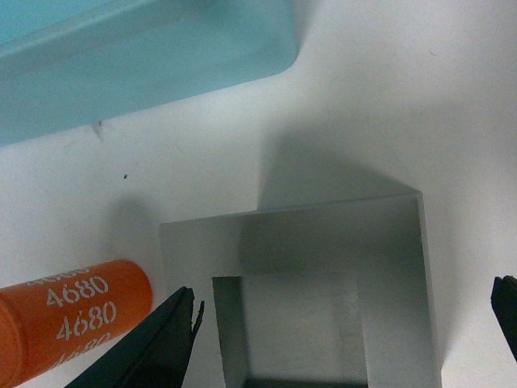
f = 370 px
Seen from the wrist camera, the cylinder at pixel column 70, row 319 is offset from the fingertips by 0.12 meters left.
Along the gripper's pointing direction, the square-recess cube at pixel column 382, row 257 lies ahead of the fingertips by 0.01 meters.
The forward offset of the cylinder at pixel column 70, row 319 from the gripper's fingertips along the approach axis is 0.05 meters.
With the gripper as reference, the square-recess cube at pixel column 382, row 257 sits to the right.
